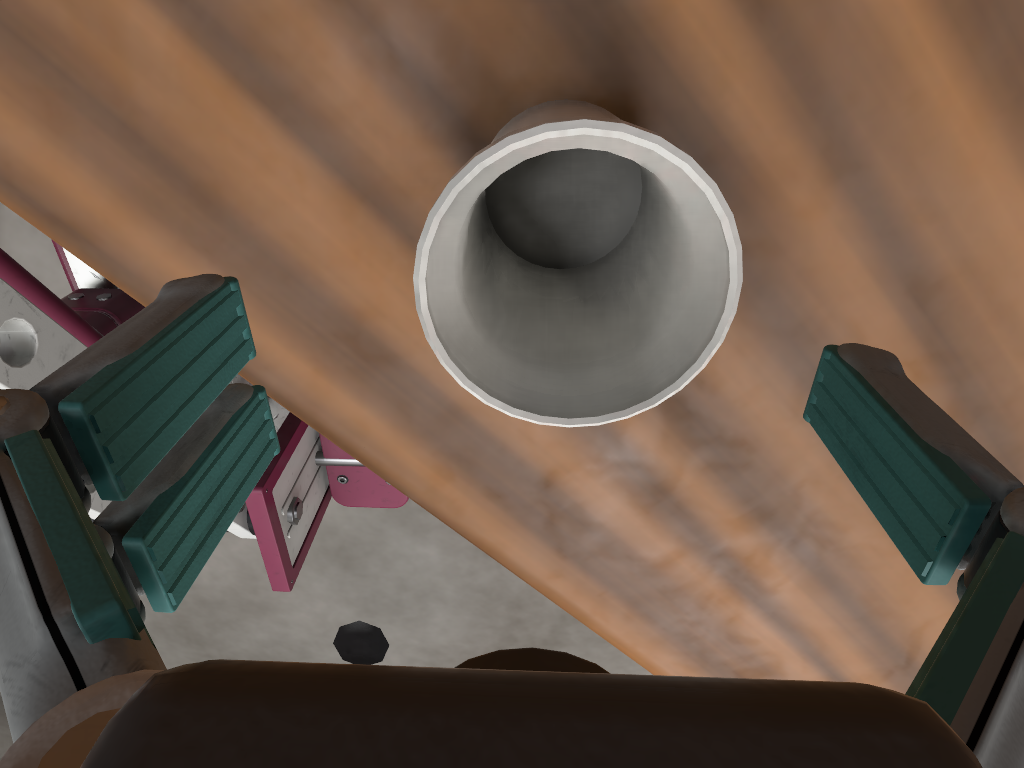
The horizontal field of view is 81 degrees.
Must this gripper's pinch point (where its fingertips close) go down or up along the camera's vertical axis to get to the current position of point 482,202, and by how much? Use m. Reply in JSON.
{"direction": "up", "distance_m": 0.061}

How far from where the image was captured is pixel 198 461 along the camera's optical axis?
113mm

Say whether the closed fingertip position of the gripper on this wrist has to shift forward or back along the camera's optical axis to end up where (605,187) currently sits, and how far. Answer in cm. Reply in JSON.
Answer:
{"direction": "forward", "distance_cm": 8.3}

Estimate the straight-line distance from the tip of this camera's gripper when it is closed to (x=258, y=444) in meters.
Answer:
0.062

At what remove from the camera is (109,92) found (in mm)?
208

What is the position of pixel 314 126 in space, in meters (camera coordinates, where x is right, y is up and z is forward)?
(-0.069, 0.090, 0.211)

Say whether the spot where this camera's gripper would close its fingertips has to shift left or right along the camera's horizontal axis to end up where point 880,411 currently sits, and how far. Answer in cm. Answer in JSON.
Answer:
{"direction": "right", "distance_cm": 6.0}

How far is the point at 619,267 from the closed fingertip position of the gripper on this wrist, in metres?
0.094

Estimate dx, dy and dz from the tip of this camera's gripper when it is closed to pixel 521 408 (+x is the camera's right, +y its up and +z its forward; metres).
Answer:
(-0.002, -0.009, 0.027)

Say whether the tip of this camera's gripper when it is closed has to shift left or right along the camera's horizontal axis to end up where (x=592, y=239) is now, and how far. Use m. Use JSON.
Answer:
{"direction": "right", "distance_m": 0.025}

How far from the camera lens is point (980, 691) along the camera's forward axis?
0.061 metres

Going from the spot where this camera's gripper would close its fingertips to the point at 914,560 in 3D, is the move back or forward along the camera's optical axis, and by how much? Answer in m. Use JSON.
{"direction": "back", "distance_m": 0.037}

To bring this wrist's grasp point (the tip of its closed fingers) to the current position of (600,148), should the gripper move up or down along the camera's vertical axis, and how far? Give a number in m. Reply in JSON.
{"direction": "up", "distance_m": 0.050}

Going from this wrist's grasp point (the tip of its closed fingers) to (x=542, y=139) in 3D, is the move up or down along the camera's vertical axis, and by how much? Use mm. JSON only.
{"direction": "up", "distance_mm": 48}

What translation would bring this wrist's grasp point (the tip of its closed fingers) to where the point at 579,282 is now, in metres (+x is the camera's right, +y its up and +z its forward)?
(0.020, 0.035, 0.087)

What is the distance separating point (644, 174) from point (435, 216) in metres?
0.101

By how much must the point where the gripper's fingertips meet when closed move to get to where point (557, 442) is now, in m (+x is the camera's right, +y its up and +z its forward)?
(0.016, -0.029, 0.147)

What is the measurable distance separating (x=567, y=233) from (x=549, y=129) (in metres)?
0.104

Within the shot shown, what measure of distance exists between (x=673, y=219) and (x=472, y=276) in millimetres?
59

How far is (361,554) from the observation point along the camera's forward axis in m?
1.555
